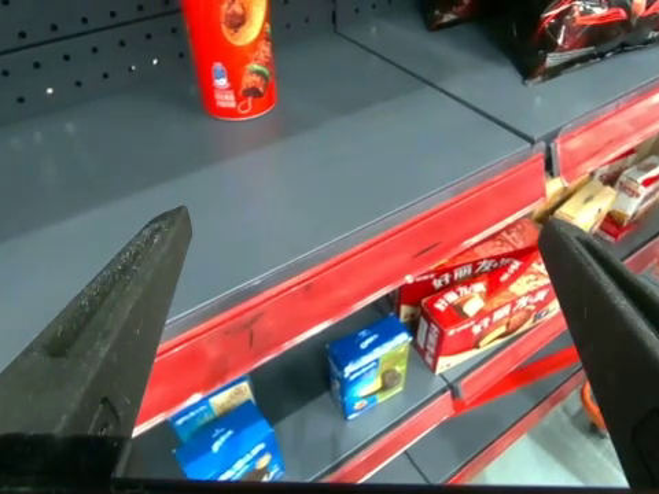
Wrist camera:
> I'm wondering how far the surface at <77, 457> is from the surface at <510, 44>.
53.1cm
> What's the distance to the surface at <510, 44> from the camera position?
47.9cm
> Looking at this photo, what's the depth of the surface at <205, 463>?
46.2cm
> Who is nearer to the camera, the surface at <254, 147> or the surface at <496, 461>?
the surface at <254, 147>
